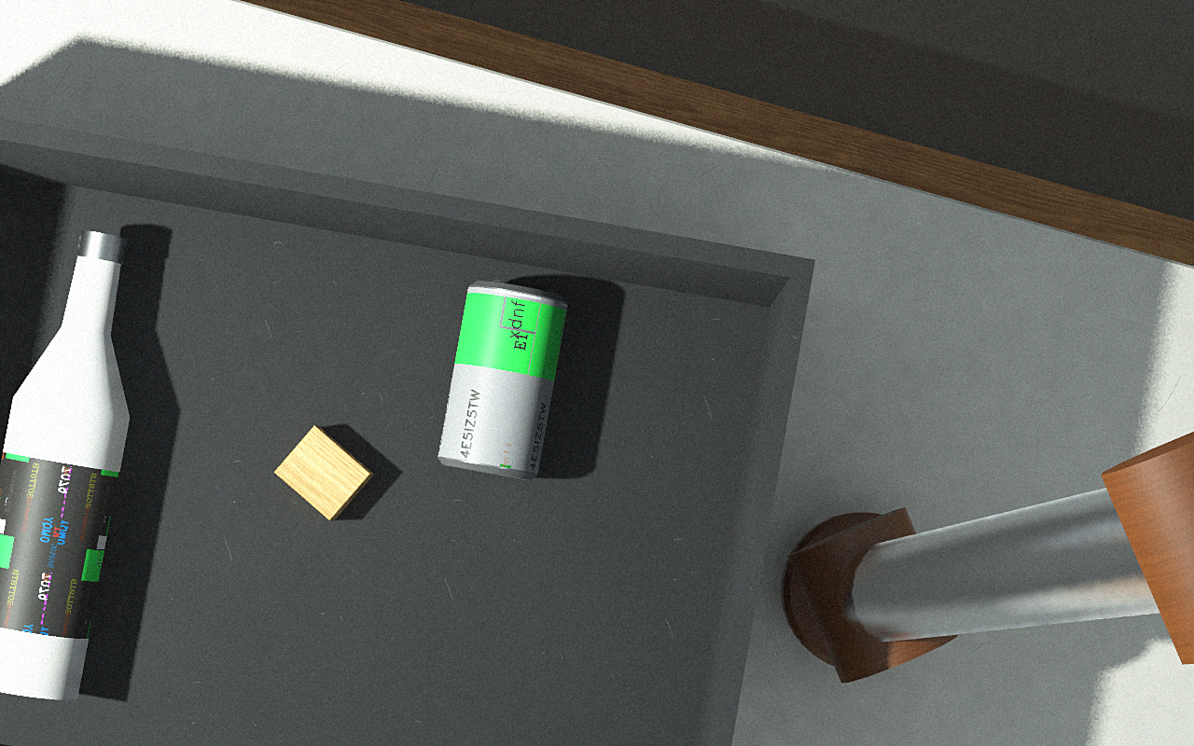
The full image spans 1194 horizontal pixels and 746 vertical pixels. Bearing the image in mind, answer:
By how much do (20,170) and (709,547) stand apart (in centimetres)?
51.7

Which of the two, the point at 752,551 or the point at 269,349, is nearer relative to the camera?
the point at 752,551

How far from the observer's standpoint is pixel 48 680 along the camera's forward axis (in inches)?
66.66

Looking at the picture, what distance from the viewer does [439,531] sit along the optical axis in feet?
5.785

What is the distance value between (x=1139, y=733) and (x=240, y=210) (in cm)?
68.7

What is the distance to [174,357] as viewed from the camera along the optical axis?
1772mm

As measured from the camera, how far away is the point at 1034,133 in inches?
92.32

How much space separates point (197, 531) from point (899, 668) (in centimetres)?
47.6

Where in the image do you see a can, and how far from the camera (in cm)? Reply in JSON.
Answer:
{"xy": [503, 379], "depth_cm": 170.2}

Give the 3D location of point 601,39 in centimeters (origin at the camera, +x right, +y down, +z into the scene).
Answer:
(0.4, -31.3, 248.5)

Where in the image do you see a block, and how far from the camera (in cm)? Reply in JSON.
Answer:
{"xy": [324, 473], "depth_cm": 173.9}

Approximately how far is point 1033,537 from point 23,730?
780 mm

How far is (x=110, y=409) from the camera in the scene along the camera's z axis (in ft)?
5.610

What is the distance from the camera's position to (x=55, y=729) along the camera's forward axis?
175.8 centimetres

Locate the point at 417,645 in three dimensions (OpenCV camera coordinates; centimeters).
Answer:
(-11.9, 18.1, 175.9)

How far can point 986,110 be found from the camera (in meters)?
2.301

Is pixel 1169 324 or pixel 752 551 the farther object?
pixel 1169 324

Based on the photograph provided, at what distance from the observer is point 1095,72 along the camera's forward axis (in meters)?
2.029
